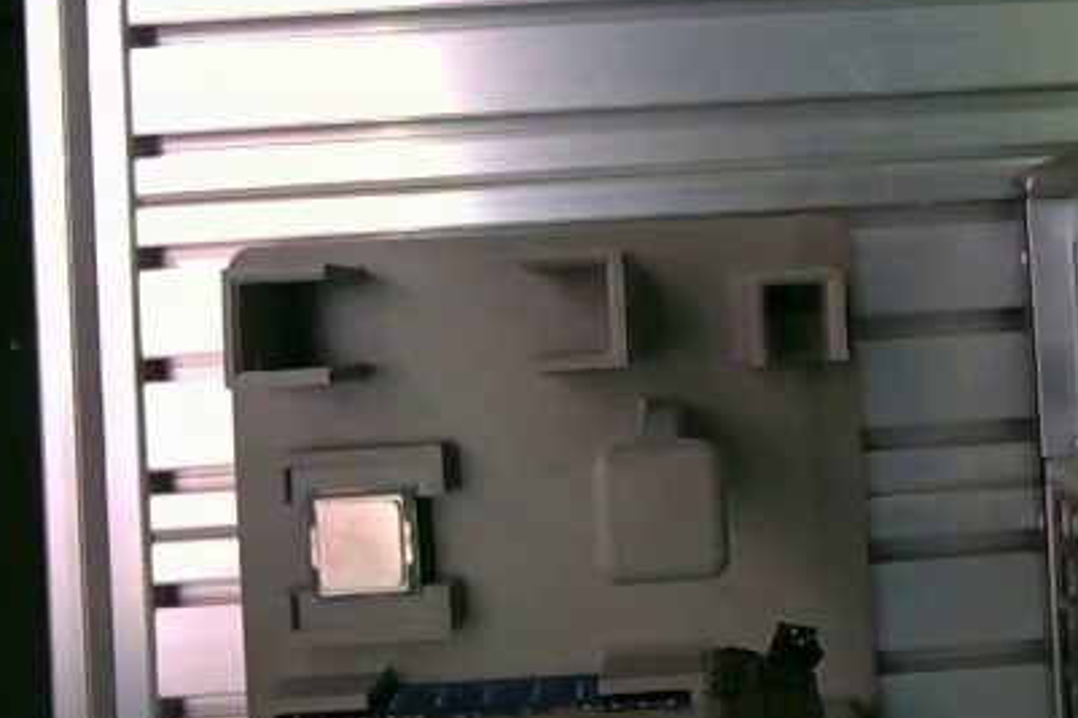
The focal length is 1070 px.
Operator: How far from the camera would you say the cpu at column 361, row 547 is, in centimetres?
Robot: Approximately 35.8 cm.
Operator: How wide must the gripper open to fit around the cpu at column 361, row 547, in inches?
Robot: Roughly 1.4 in.
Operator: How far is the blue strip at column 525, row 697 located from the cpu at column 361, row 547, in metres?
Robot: They're about 0.075 m apart.
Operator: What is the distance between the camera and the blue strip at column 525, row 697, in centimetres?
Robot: Roughly 35.6 cm.
